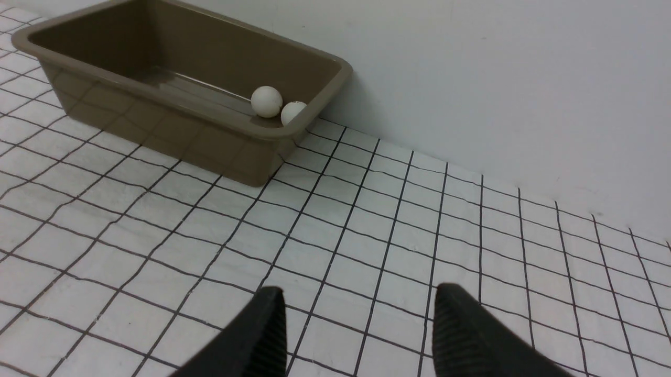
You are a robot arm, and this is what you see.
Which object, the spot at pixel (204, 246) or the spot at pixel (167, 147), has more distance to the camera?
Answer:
I think the spot at pixel (167, 147).
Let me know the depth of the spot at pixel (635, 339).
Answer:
17.9 in, roughly.
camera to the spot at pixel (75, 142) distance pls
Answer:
Somewhere near 19.7 in.
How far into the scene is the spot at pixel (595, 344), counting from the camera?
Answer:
About 17.3 in.
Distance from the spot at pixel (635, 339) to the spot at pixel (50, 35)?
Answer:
Approximately 25.9 in.
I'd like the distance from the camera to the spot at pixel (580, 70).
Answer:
Its depth is about 20.6 in.
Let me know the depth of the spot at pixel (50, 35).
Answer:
Roughly 19.4 in from the viewpoint.
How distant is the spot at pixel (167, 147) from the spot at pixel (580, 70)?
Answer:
I'd say 17.9 in.
